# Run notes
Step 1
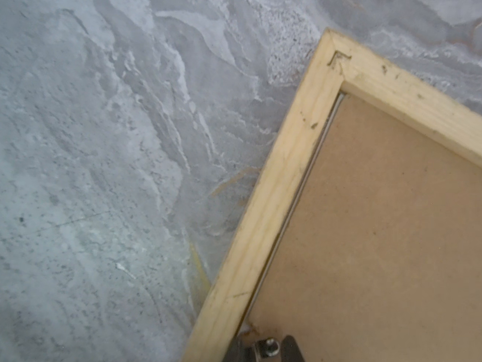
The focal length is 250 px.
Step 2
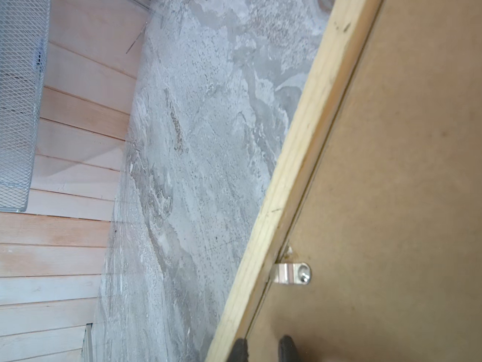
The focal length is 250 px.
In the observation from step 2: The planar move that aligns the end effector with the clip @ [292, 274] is 12 mm right and 24 mm up.
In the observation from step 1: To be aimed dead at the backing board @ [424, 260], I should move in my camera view up.
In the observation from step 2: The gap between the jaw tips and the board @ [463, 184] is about 82 mm.
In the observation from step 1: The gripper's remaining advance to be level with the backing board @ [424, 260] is 24 mm.
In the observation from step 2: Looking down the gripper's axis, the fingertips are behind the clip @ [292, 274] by 13 mm.
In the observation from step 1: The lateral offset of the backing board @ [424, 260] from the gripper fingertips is 71 mm right.
